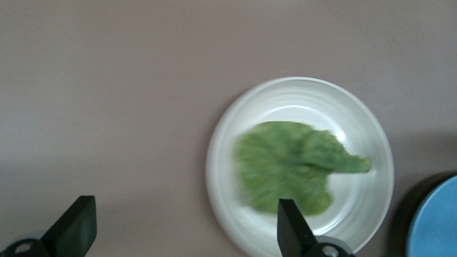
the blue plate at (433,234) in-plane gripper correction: Right 10 in, down 4 in.
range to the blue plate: 14 in.
